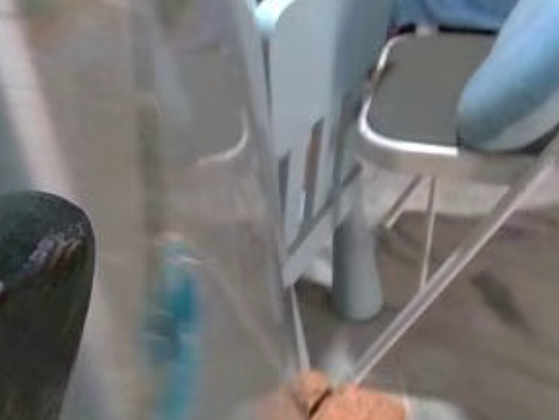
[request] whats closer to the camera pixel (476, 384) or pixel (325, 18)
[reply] Pixel (325, 18), it seems.
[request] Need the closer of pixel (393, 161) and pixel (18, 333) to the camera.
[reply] The nearer one is pixel (18, 333).
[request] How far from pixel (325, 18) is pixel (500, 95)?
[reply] Close to 20.6 centimetres.
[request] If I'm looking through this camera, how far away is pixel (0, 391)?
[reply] Estimated at 7.1 centimetres.
